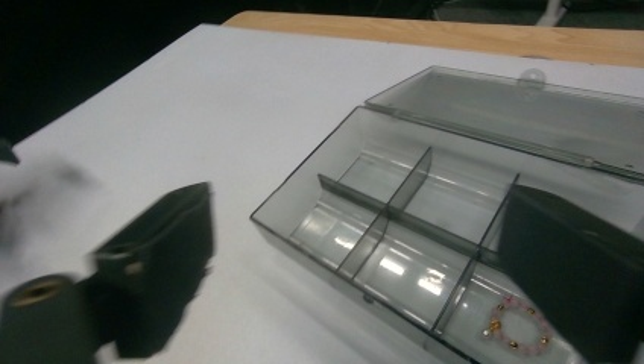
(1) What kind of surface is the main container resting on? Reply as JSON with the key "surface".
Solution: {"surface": "a white tabletop"}
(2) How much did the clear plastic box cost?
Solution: The photo can't tell what the box cost.
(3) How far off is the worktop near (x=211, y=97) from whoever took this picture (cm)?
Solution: 41.9
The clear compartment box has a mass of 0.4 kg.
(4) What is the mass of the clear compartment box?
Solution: The clear compartment box has a mass of 0.4 kg.
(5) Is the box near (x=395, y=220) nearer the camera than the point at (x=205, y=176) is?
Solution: yes
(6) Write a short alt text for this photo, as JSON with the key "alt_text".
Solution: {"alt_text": "An open clear plastic box with compartments, one holding a loop of pink and gold beads, seen between dark gripper fingers."}
